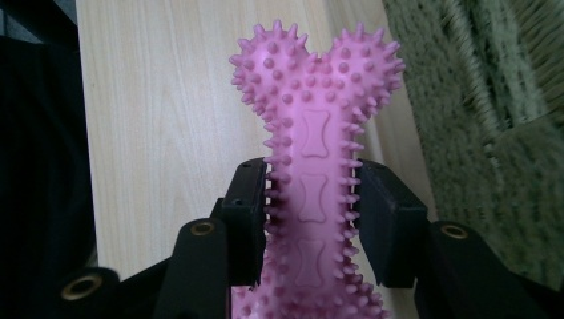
Along the viewing direction, how far away is the point at (538, 49)? Give it in meters. Round it.
Answer:
~0.09 m
Along the viewing direction, how far away is the pink spiky bone-shaped toy at (317, 145)? Give it in meters. Round it.
Answer:
~0.07 m
Along the viewing direction, how far away is the point at (387, 126)? Give it in meters. Round it.
Answer:
~0.20 m
Along the viewing direction, how far away is the point at (298, 67)? Give it in meters. Round it.
Answer:
~0.08 m
Along the viewing direction, how far away is the point at (495, 223)? Give it in meters. Round it.
Answer:
~0.13 m
Along the viewing direction, how far away is the point at (419, 235)? Give it in meters. Round it.
Answer:
~0.07 m
please estimate depth for the point at (281, 33)
Give it in meters. Round it.
Answer:
~0.08 m
Say the depth of the point at (32, 263). Give it in meters. Round it.
Answer:
~0.28 m
